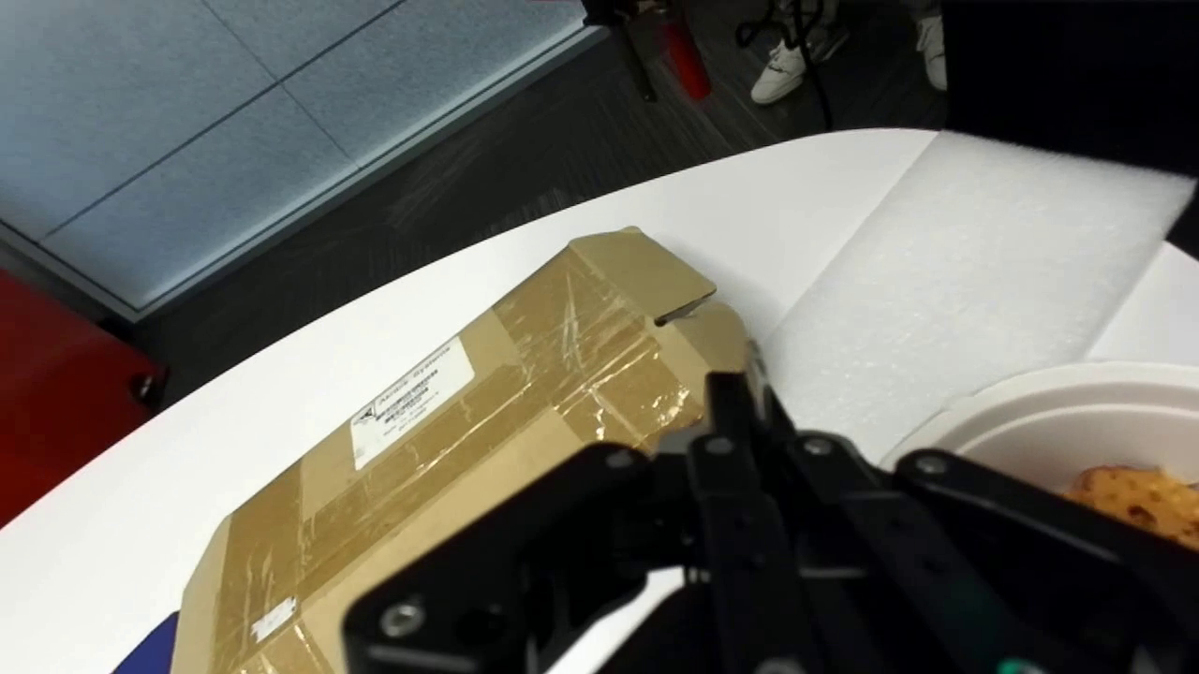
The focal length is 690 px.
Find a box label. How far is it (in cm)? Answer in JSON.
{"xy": [426, 387], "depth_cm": 36.6}
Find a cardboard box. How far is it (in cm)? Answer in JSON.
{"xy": [572, 371], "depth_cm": 30.5}
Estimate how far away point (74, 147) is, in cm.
223.8
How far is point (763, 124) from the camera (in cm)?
168.7
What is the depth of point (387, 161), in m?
2.508
